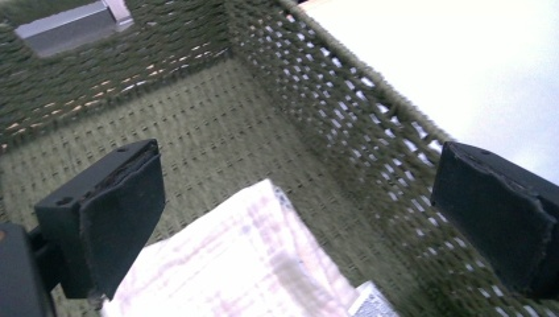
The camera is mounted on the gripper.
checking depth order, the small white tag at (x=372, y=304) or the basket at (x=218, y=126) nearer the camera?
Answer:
the small white tag
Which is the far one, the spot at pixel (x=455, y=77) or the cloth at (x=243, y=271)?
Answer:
the spot at pixel (x=455, y=77)
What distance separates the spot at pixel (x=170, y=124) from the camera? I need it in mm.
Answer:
279 mm
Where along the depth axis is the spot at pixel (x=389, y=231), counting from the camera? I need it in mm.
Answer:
214 mm
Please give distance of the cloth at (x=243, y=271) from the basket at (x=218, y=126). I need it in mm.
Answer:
144 mm
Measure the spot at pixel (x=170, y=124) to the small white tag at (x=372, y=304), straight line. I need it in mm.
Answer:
230 mm
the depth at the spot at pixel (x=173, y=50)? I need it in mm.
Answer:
293 mm
